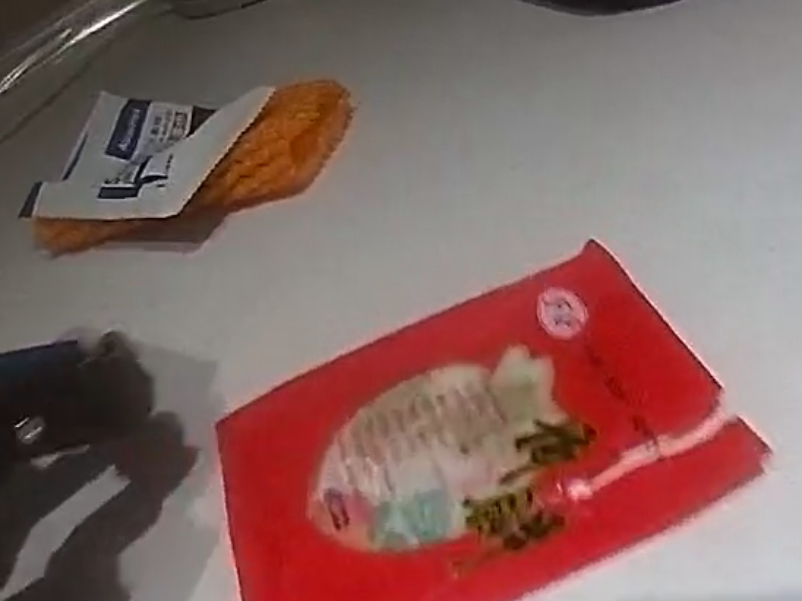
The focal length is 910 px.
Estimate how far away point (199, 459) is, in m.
0.232
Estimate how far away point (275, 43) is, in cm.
42.8
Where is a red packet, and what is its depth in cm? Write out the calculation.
Location: (534, 427)
Edge pixels: (237, 568), (691, 354)
Apparent span = √((691 − 237)² + (568 − 354)²) = 502 px
True span ≈ 11.7 cm
Distance = focal length × true span / apparent span = 910 × 11.7 / 502 = 21.2 cm
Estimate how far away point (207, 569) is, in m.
0.206
